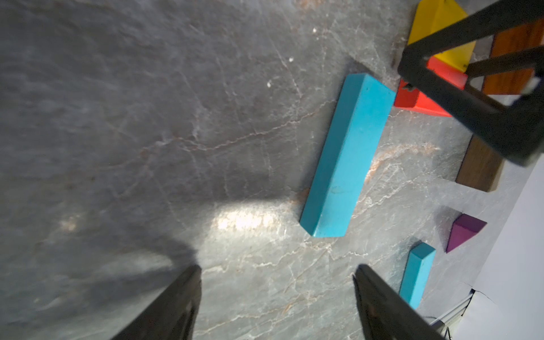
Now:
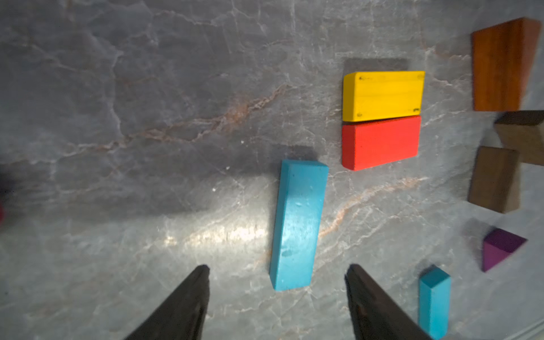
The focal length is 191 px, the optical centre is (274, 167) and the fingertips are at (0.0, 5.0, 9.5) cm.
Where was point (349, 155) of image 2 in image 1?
[409, 93]
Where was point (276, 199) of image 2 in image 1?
[327, 125]
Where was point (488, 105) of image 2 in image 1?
[496, 91]
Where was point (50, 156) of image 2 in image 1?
out of view
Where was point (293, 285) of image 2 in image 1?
[330, 232]
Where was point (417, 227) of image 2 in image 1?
[421, 198]
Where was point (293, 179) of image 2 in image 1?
[365, 93]
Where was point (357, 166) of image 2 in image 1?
[414, 105]
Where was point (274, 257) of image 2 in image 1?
[315, 197]
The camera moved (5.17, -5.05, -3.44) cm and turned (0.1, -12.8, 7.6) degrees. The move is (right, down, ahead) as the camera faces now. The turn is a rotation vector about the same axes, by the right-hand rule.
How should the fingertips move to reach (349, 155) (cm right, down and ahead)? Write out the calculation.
In image 1: (409, 93)
Lens distortion: small
Corrected for the turn = (409, 93) rotated by (-0.1, 12.8, -7.6) degrees = (471, 54)
Shift in x = 471 - 349 = 122 px
Pixels from centre = 471 - 274 = 197 px
Depth = (focal length × move right - pixels from centre × move ahead) / shift = (191 × 5.17 - 197 × (-3.44)) / 122 = (987.47 - (-677.68)) / 122 = 1665.15 / 122 = 13.6 cm
Right of the camera = (x - centre x) × depth / focal length = (349 - 274) × 13.6 / 191 = 5.3 cm
Down from the camera = (y - centre y) × depth / focal length = (155 - 167) × 13.6 / 191 = -0.9 cm
From the fingertips = (right, down, depth) - fingertips = (5.3, -0.9, 13.6) - (0.0, 5.0, 9.5) = (5.3, -5.9, 4.1) cm
Between the fingers? no
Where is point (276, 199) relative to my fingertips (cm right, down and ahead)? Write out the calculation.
In image 1: (327, 125)
Lens distortion: small
Corrected for the turn = (327, 125) rotated by (-0.1, 12.8, -7.6) degrees = (370, 111)
Shift in x = 370 - 276 = 94 px
Pixels from centre = 370 - 274 = 96 px
Depth = (focal length × move right - pixels from centre × move ahead) / shift = (191 × 5.17 - 96 × (-3.44)) / 94 = (987.47 - (-330.24)) / 94 = 1317.71 / 94 = 14.0 cm
Right of the camera ≈ 0.1 cm
Down from the camera ≈ 2.2 cm
From the fingertips = (right, down, depth) - fingertips = (0.1, 2.2, 14.0) - (0.0, 5.0, 9.5) = (0.1, -2.8, 4.5) cm
Between the fingers? no
